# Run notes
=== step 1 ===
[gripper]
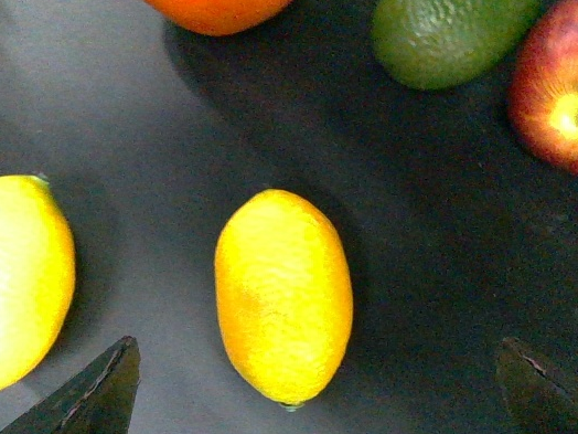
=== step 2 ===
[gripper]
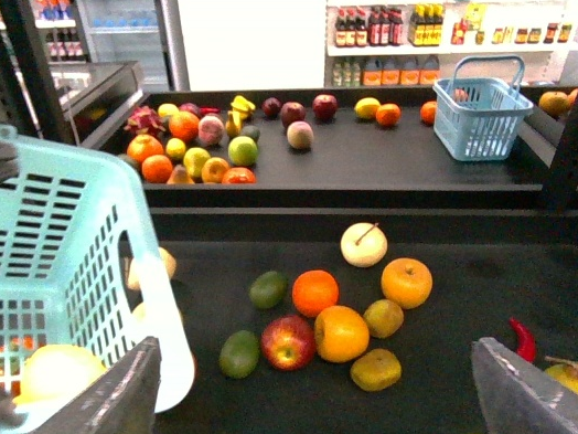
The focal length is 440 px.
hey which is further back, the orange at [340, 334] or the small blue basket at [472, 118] The small blue basket.
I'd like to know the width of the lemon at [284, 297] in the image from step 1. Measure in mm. 51 mm.
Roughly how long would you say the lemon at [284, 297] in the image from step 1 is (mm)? 82 mm.
